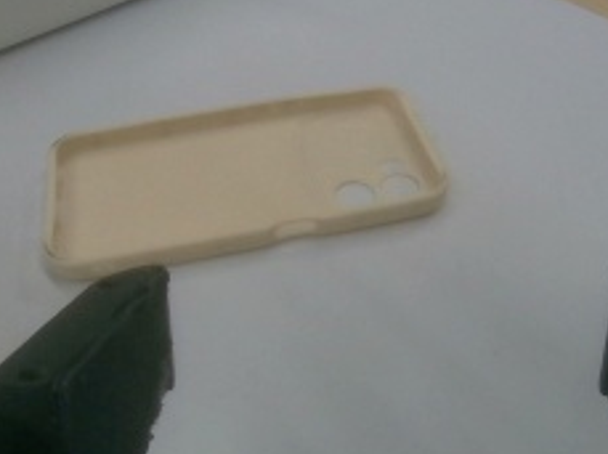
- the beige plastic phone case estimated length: 170 mm
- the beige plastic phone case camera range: 256 mm
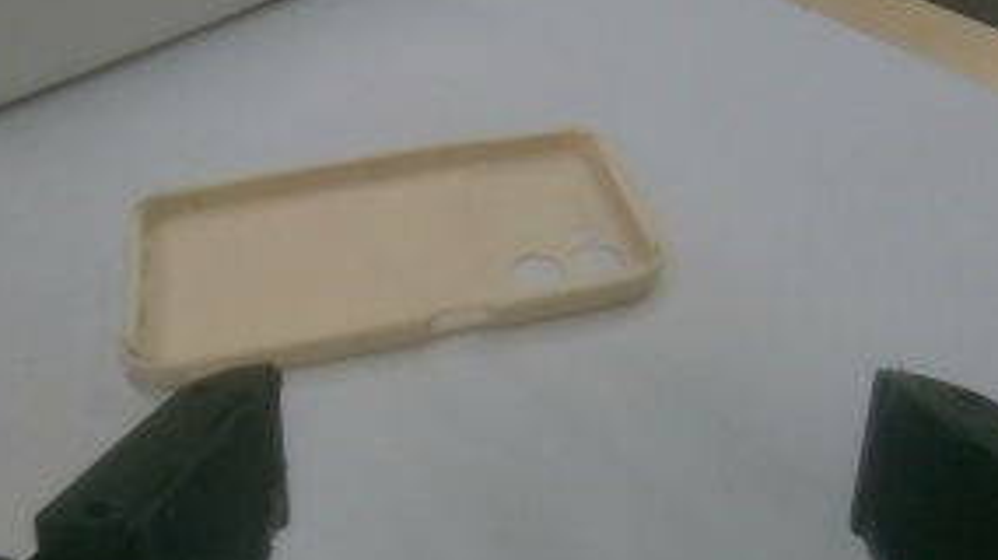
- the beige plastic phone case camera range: 254 mm
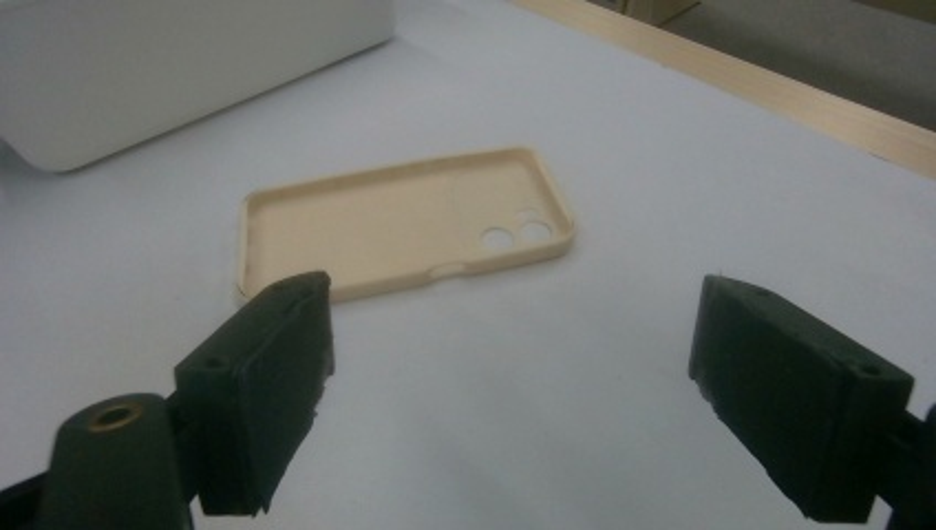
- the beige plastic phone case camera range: 257 mm
